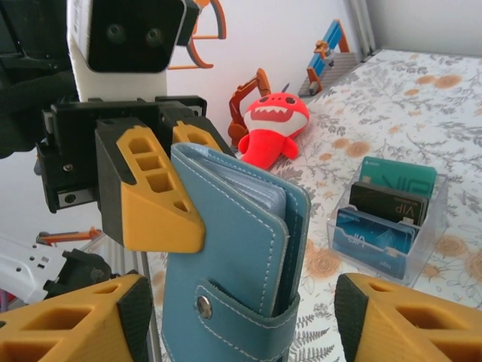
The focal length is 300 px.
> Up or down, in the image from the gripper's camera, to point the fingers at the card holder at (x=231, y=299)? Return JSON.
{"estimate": "down"}
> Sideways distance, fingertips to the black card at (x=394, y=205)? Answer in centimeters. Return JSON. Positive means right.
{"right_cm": 17.3}
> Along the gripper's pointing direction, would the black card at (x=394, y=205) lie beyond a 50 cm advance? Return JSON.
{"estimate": false}
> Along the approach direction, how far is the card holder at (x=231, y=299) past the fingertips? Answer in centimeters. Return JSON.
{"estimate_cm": 0.9}
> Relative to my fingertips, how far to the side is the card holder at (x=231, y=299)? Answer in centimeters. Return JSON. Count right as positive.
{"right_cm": -0.4}
